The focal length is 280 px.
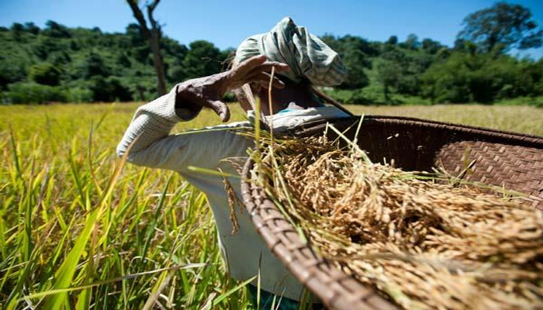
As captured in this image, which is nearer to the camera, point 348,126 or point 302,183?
point 302,183

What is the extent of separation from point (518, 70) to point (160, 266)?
35.0 m

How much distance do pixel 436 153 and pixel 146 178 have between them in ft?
5.18

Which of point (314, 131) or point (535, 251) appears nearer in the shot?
point (535, 251)

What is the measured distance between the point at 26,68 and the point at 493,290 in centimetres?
3778

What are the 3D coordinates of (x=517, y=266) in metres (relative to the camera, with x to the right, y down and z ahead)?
(0.30, 0.14, 0.34)

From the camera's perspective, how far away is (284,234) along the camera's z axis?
0.38m

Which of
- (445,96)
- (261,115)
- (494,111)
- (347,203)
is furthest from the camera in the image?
(445,96)

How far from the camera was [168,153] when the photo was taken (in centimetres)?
79

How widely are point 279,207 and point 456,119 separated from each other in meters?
7.18

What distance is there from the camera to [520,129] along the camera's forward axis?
388 centimetres

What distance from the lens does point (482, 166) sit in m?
0.98

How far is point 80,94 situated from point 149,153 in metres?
29.6

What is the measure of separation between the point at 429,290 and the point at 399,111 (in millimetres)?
11436

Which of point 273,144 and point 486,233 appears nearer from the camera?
point 486,233

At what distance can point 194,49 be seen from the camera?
35281 millimetres

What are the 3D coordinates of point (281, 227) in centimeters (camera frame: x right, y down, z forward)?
(1, 10, 39)

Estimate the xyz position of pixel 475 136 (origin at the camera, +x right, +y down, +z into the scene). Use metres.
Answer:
(0.75, -0.07, 1.01)

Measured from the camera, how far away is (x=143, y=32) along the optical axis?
9.55 metres

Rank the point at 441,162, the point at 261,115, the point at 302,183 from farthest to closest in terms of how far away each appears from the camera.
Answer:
1. the point at 441,162
2. the point at 261,115
3. the point at 302,183

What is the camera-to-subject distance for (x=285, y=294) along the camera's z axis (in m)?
0.87

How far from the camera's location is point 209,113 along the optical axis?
22.8 feet

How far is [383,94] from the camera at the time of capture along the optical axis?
118ft
